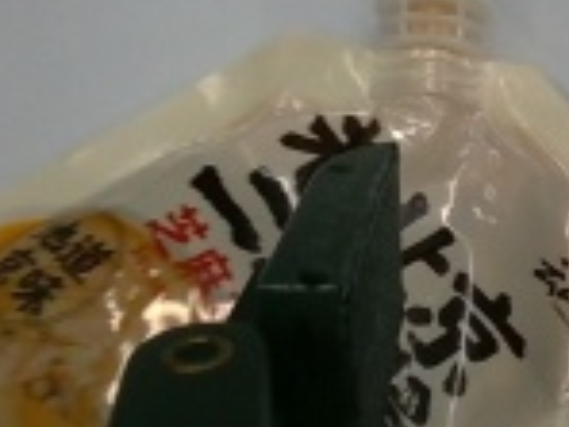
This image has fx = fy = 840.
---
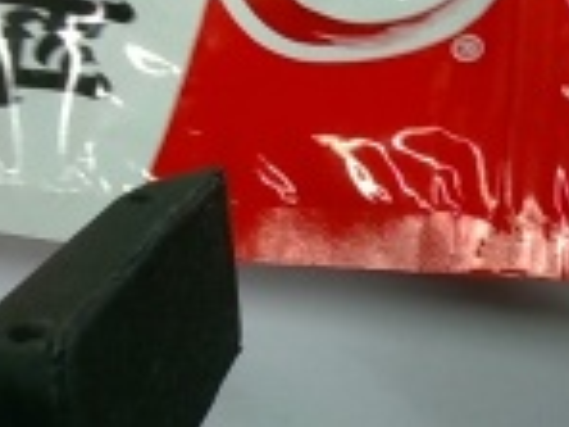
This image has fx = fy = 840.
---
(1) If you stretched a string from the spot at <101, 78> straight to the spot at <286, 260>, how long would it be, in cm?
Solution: 4.6
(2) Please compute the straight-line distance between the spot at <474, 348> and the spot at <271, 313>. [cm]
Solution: 3.1
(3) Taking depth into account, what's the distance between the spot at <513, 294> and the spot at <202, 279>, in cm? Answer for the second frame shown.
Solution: 5.7
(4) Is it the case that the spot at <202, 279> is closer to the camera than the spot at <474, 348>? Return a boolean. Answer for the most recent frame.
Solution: True
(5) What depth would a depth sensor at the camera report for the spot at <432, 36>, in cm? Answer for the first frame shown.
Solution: 15.4
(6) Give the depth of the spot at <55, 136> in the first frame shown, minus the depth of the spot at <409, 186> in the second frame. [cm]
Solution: 5.2
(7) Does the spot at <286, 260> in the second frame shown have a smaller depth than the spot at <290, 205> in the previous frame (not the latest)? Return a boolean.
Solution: True
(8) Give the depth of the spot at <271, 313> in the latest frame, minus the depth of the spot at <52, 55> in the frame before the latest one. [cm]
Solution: -5.4
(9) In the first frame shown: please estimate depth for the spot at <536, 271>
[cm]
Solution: 14.0
